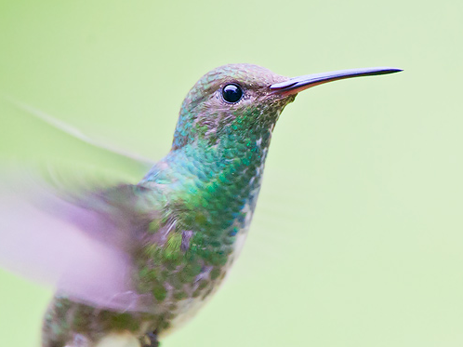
what is distance of the hummingbird at (110, 232) to the camera
(in centimetres) Roughly is fine.
=> 19cm
How far away does the point at (207, 180) sit from the point where this was shot? (in centimetres) Roughly is fine.
=> 20cm
How far into the scene is the point at (97, 260), counting from the camera? (in centimetres) Roughly is fine.
=> 19cm
